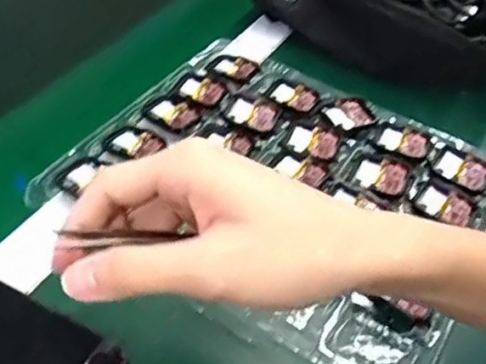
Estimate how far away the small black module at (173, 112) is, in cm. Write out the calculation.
Edge pixels: (151, 103), (196, 124)
Physical size: about 4.0 cm
Apparent size = sqrt((196 - 151)^2 + (124 - 103)^2) = 50 px
Focal length: about 660 px
Depth = focal length * physical size / apparent size = 660 * 4.0 / 50 = 52.8 cm
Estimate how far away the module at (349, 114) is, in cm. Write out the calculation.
Edge pixels: (324, 114), (373, 114)
Physical size: about 4.2 cm
Apparent size = 373 - 324 = 49 px
Depth = focal length * physical size / apparent size = 660 * 4.2 / 49 = 56.6 cm
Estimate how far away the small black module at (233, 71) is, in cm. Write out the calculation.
Edge pixels: (213, 59), (253, 77)
Physical size: about 3.9 cm
Apparent size = sqrt((253 - 213)^2 + (77 - 59)^2) = 44 px
Depth = focal length * physical size / apparent size = 660 * 3.9 / 44 = 58.5 cm
